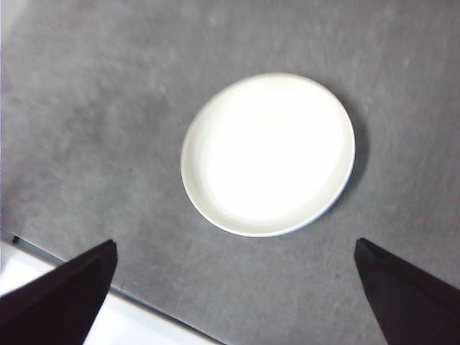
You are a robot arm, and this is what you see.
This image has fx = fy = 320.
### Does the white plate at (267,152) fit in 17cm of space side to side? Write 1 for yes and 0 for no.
0

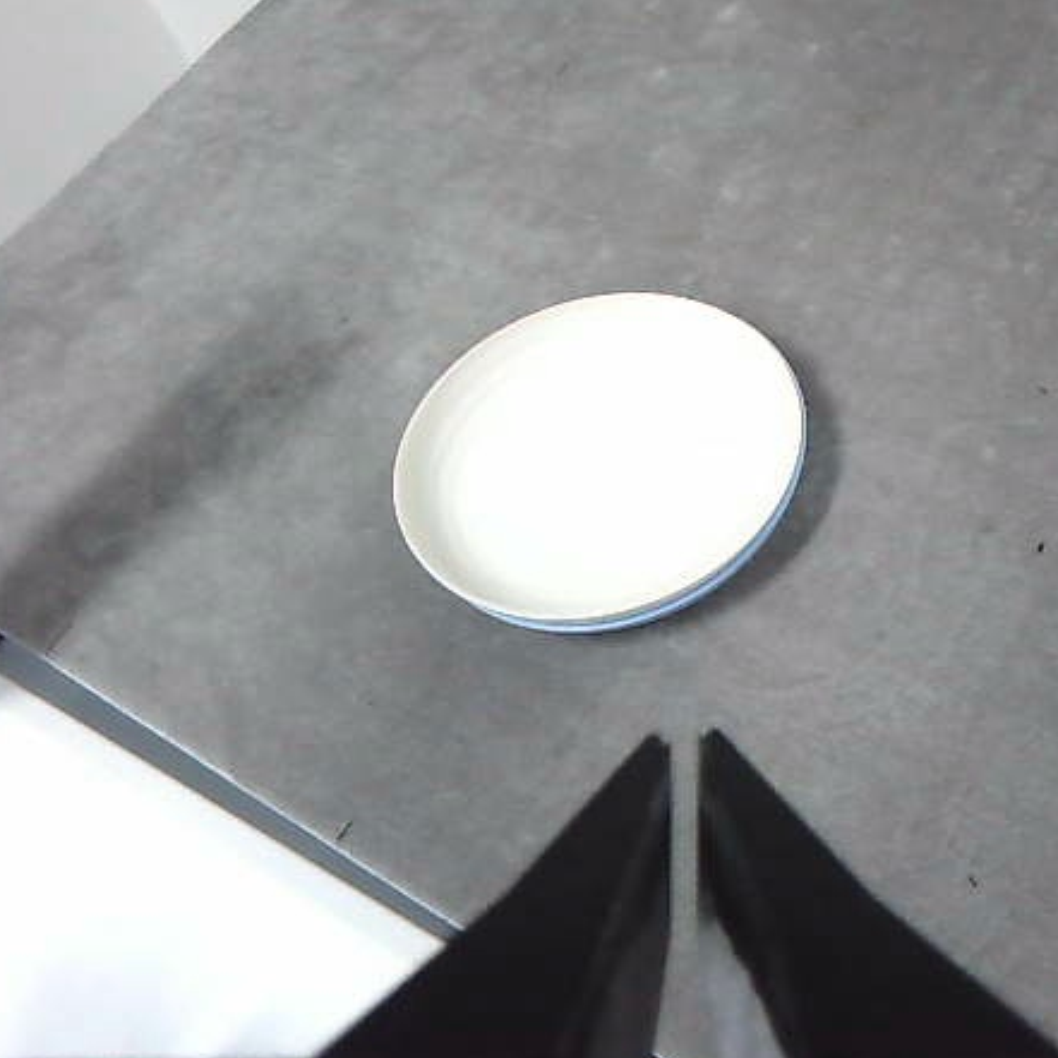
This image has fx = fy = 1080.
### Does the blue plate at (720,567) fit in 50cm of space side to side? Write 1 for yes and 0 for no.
1

